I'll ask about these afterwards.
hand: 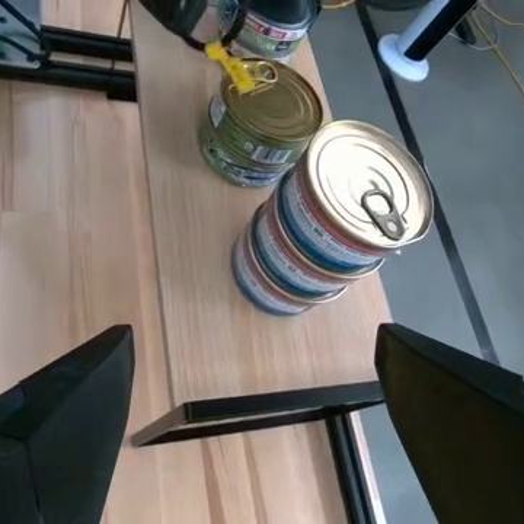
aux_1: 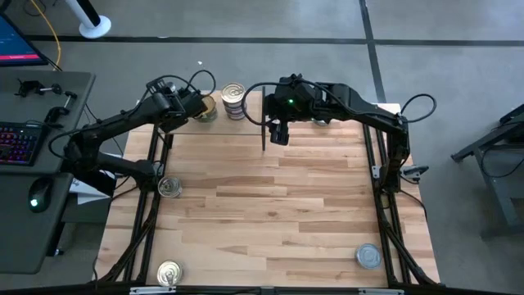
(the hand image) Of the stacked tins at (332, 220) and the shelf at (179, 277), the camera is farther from the shelf.
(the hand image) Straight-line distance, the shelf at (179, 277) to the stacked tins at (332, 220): 131 mm.
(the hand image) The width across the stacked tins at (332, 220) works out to 81 mm.
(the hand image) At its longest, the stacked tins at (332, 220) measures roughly 141 mm.
